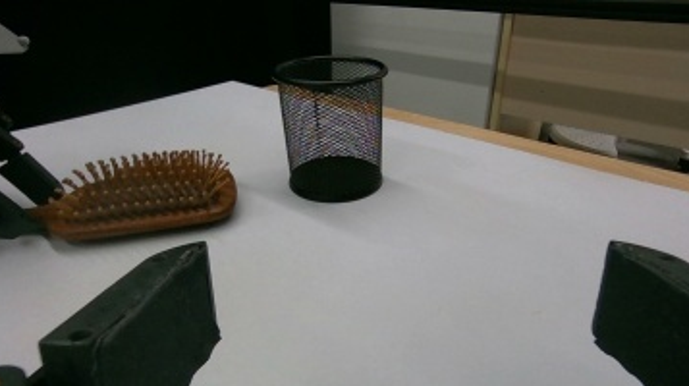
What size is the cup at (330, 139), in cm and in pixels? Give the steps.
Real size ~ 12.5 cm
Opposite edges: (330, 56), (330, 201)
Apparent size = 201 - 56 = 145 px
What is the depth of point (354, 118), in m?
0.309
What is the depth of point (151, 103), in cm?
59.0
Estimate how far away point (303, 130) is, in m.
0.316
